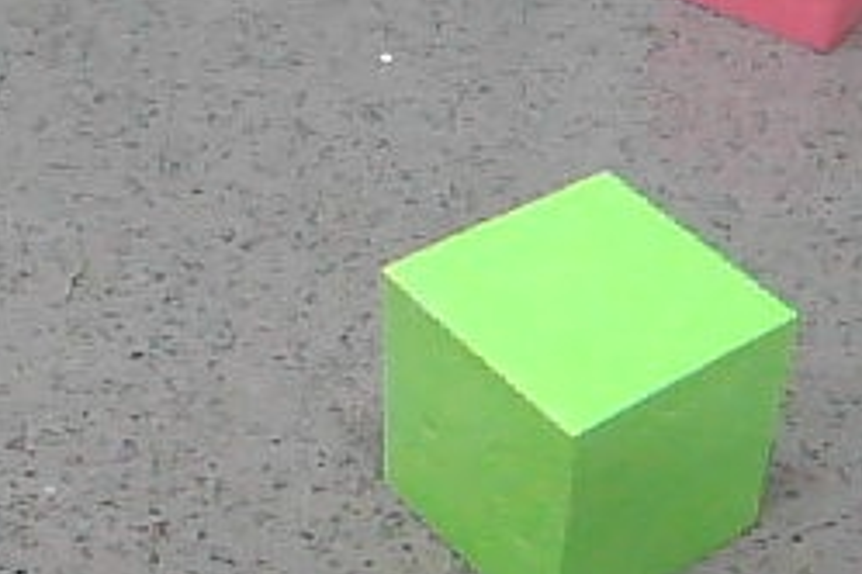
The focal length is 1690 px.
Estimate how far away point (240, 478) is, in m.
0.379
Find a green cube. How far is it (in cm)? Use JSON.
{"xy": [586, 364], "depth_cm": 32.1}
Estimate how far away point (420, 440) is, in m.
0.356
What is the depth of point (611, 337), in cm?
32.7
